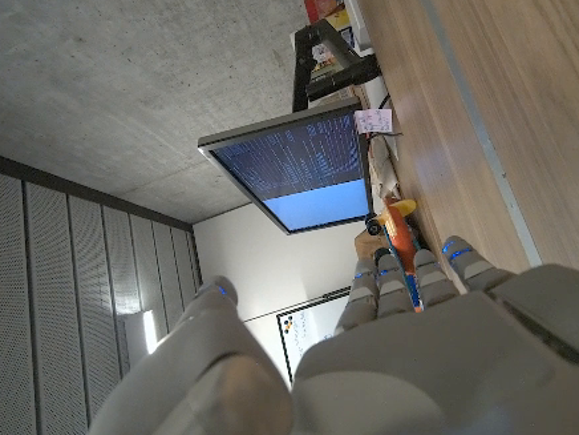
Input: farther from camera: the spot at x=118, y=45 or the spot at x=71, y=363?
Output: the spot at x=71, y=363
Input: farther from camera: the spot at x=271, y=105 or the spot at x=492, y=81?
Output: the spot at x=271, y=105
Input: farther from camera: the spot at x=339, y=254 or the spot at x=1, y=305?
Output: the spot at x=339, y=254
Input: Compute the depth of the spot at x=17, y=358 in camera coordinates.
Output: ~1.26 meters
